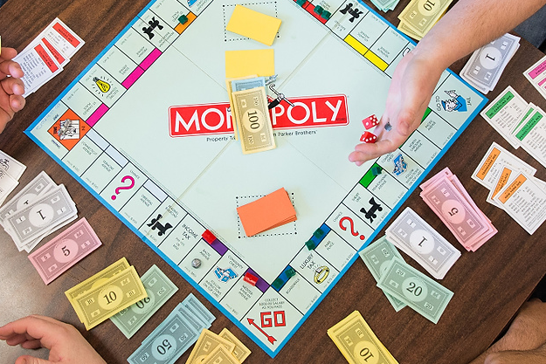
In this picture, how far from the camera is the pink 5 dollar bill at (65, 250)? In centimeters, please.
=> 93.9 cm.
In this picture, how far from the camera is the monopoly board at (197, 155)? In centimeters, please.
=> 96.7 cm.
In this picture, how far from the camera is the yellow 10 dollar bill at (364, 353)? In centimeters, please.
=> 90.2 cm.
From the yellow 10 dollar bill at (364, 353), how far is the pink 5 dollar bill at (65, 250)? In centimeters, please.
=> 44.7 cm.
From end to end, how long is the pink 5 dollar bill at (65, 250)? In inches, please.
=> 3.9 in.
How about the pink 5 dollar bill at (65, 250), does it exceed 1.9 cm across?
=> Yes.
